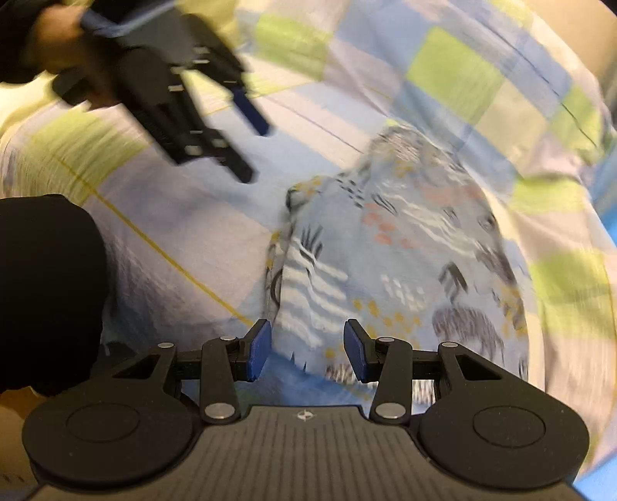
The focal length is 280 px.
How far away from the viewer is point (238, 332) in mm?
194

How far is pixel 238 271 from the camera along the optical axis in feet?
0.698

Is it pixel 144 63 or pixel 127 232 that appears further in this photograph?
pixel 127 232

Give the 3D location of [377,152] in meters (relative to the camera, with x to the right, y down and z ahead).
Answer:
(0.091, -0.134, 0.336)

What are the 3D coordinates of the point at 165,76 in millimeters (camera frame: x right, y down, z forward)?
(-89, -118, 142)

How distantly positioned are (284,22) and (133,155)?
1.499ft

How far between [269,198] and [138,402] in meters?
0.223

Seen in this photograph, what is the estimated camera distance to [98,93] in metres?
0.143

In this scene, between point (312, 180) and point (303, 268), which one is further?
point (312, 180)

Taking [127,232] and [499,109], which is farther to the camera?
[499,109]

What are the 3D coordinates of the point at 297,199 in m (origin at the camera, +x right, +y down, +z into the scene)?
(-0.006, -0.052, 0.245)

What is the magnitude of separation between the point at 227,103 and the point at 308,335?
0.309 metres

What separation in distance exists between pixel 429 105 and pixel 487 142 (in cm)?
15.2

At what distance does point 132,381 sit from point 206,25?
25.1 cm

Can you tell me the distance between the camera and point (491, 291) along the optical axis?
270mm

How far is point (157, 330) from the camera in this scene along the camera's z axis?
0.193 m

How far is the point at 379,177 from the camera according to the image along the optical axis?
0.311m

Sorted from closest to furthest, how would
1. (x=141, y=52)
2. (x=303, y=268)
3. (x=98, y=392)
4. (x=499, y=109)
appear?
(x=98, y=392), (x=141, y=52), (x=303, y=268), (x=499, y=109)

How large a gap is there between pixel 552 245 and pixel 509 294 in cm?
21.1

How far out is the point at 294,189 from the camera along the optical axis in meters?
0.249

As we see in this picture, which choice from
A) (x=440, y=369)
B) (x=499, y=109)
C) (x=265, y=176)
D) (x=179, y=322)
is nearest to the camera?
(x=440, y=369)

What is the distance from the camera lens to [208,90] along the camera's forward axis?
34.4 cm

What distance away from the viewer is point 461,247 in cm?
30.1
